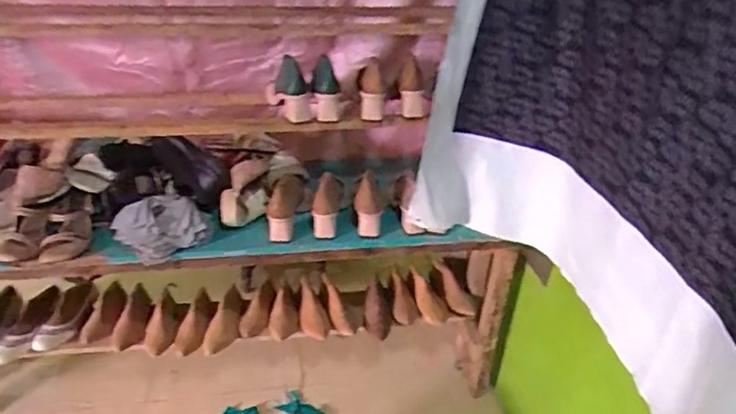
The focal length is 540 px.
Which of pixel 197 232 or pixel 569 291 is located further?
pixel 569 291

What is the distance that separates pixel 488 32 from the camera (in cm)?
117.8

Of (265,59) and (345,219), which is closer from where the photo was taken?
(345,219)

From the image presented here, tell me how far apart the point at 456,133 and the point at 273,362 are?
0.879 m

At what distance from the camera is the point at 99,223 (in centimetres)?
128.6

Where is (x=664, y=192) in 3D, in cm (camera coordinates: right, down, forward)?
(48.4, -2.3, 87.6)

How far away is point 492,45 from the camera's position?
1203mm

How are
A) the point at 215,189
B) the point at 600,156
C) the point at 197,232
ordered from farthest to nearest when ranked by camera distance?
1. the point at 215,189
2. the point at 197,232
3. the point at 600,156

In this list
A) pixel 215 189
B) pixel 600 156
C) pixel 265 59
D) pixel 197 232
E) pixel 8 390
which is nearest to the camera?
pixel 600 156

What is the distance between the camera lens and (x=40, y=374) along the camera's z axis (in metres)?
1.689

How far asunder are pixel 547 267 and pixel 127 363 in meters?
1.260

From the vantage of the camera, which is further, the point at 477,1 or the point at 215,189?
the point at 215,189

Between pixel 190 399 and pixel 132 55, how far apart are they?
3.191 feet

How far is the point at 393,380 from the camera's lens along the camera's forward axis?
1663 mm

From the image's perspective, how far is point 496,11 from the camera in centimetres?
115.8

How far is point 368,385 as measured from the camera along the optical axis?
5.457 ft

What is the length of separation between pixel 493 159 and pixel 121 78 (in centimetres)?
105.9

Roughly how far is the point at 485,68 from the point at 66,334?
1.285 metres

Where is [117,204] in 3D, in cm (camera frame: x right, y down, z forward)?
(-59.0, -0.6, 126.5)

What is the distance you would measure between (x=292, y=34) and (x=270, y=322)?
79.9 centimetres

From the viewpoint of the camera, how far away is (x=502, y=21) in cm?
118.0

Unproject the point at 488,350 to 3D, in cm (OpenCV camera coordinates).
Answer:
(35.4, 42.2, 157.3)

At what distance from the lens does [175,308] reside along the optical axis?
156.1 cm
